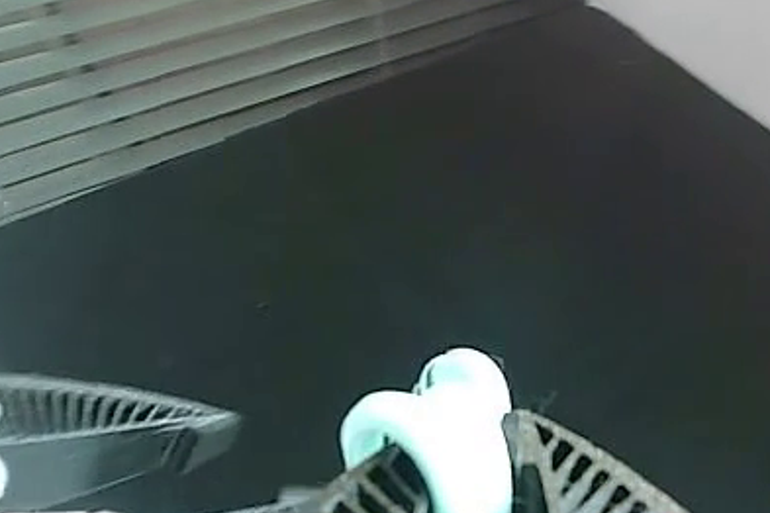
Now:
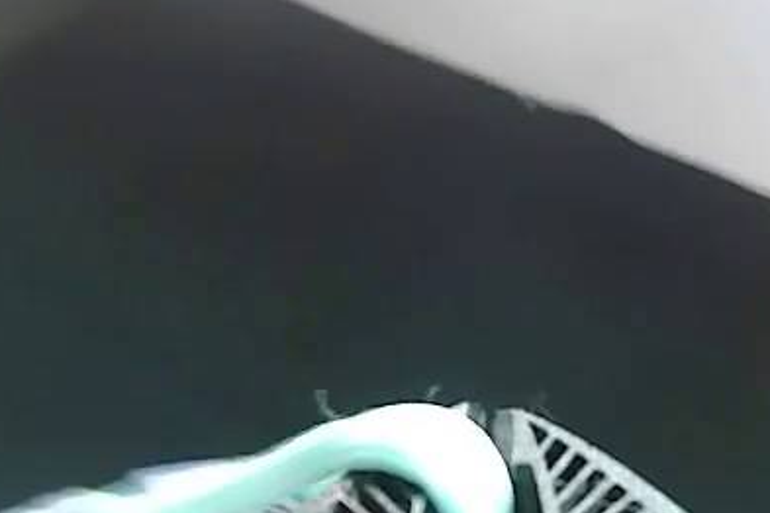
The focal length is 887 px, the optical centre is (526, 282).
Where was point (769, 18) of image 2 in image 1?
out of view
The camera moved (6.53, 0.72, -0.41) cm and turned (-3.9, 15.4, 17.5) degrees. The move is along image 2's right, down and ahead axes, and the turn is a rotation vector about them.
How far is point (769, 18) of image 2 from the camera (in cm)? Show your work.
In image 1: out of view, so can't triangulate
Depth ≈ 51.6 cm
